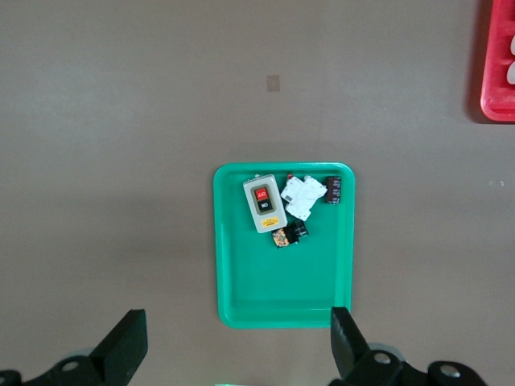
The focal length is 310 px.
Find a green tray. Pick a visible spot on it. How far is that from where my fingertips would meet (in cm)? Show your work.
Where the fingertips would meet: pixel (240, 314), depth: about 16.4 cm
Green tray: pixel (288, 287), depth: about 64.1 cm
Forward = object depth - fingertip depth = 64.1 - 16.4 = 47.7 cm
Right of the fingertips: about 6.9 cm
Down from the fingertips: about 12.5 cm
Total distance = sqrt(forward^2 + right^2 + down^2) = sqrt(47.7^2 + 6.9^2 + 12.5^2) = 49.8 cm
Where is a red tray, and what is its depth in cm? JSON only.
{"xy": [497, 92], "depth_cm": 57.3}
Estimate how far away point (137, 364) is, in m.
0.140
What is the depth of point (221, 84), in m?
0.576
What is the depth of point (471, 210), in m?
0.612
